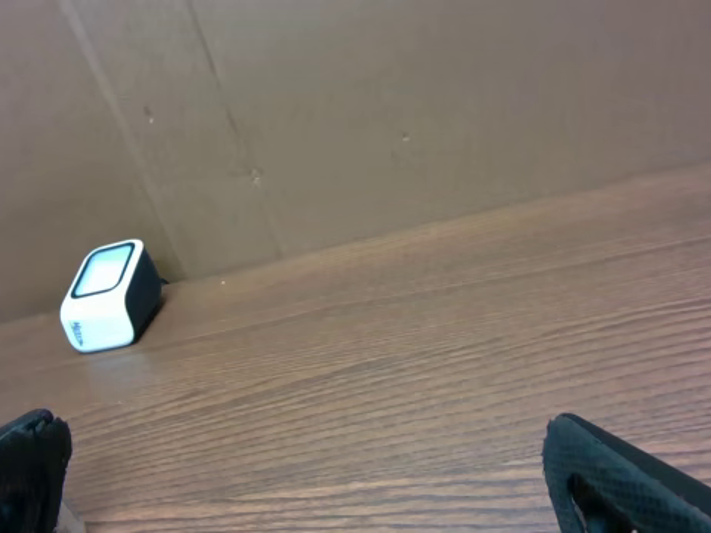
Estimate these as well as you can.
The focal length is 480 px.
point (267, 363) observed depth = 446 millimeters
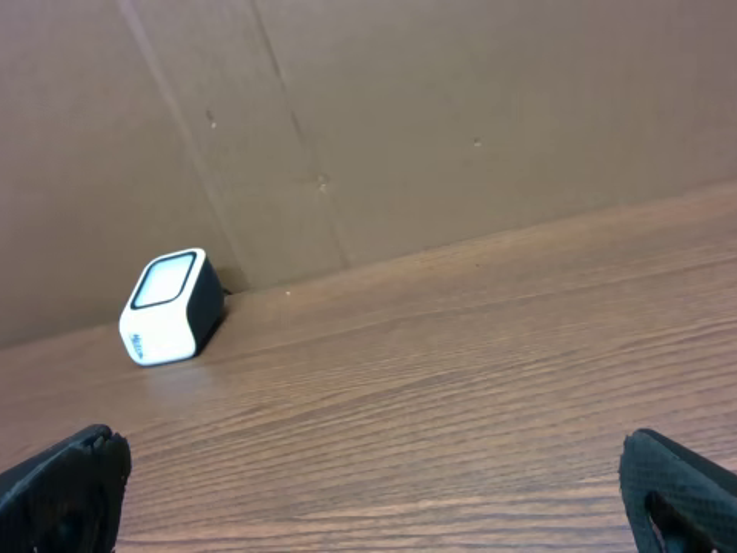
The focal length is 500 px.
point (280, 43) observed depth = 548 millimeters
